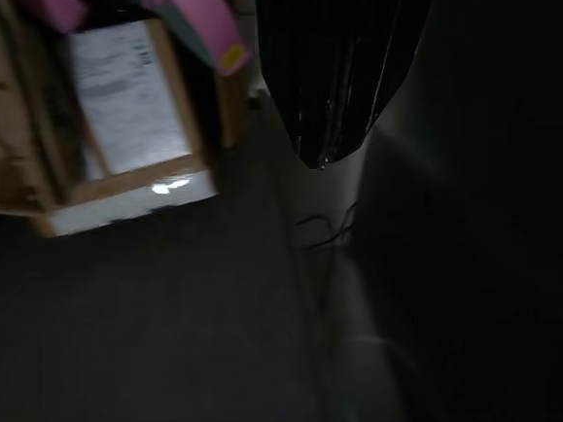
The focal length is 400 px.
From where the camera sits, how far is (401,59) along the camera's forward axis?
3.08 inches

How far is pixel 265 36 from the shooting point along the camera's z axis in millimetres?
80

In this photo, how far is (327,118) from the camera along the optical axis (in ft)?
0.28

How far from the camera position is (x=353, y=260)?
2.702 feet

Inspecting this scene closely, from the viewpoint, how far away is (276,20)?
0.243 feet

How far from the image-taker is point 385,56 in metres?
0.07
